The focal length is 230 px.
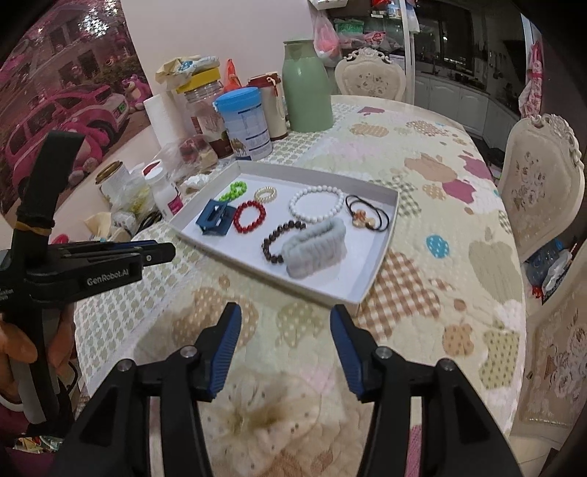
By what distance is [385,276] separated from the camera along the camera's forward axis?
0.260m

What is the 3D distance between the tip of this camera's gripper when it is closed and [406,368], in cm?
7.8

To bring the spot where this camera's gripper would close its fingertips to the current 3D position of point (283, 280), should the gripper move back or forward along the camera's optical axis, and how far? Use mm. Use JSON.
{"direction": "forward", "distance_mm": 121}

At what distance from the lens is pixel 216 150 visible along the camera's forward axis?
0.545 meters

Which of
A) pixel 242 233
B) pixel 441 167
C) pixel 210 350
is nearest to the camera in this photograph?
pixel 210 350

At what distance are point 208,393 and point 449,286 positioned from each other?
0.294 metres

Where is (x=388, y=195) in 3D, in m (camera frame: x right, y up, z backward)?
(0.169, 0.089, -0.325)

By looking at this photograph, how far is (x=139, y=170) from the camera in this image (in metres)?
0.407

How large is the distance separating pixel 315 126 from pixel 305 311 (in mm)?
517

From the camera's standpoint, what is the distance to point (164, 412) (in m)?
0.048

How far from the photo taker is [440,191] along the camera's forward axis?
339 mm

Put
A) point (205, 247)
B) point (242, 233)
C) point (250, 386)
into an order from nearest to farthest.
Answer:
point (250, 386)
point (205, 247)
point (242, 233)

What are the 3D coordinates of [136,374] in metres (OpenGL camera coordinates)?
(-0.055, -0.047, -0.062)

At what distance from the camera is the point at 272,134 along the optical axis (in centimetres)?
54.6

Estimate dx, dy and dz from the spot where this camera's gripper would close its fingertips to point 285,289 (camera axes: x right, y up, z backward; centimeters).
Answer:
(0.2, -1.2, -14.8)

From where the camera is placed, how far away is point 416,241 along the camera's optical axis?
283 millimetres

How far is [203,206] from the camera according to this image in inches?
16.49

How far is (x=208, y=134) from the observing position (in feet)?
1.668

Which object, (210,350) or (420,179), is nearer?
(210,350)

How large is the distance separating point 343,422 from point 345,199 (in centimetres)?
32.4

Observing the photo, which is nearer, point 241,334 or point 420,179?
point 241,334

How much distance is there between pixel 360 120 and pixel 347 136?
0.488ft

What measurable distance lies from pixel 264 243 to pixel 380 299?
17.5 cm

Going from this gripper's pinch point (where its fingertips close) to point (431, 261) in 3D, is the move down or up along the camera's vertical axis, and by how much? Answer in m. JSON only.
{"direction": "up", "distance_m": 0.022}

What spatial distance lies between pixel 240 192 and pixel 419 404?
43.4 centimetres

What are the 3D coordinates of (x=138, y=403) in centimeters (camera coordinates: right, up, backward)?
(-5.1, -5.4, -5.3)

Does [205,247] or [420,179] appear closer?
[205,247]
